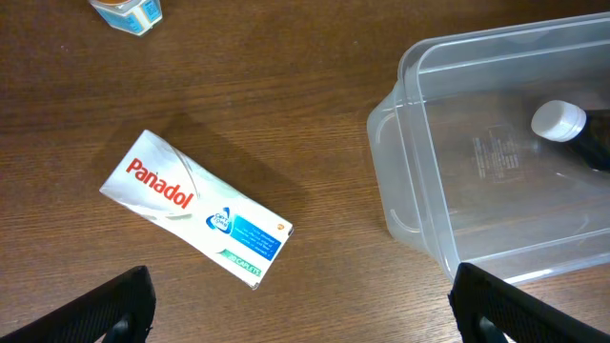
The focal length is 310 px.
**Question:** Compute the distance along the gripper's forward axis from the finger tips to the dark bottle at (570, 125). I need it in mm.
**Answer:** Roughly 161 mm.

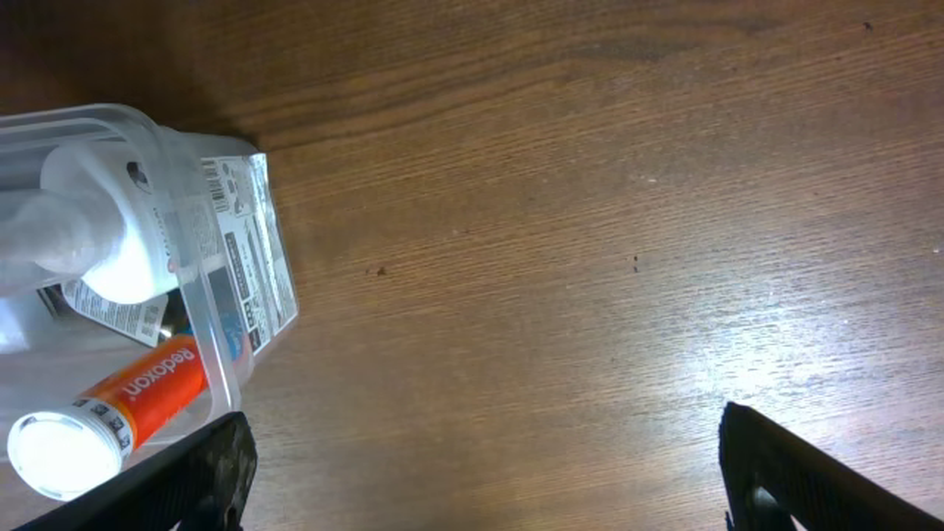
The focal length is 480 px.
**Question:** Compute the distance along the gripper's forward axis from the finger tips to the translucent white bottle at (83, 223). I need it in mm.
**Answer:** Roughly 76 mm.

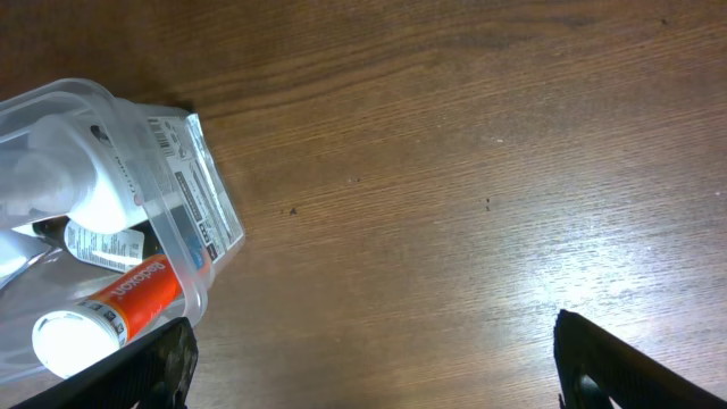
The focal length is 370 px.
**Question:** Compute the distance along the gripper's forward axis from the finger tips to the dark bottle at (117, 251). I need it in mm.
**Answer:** Roughly 144 mm.

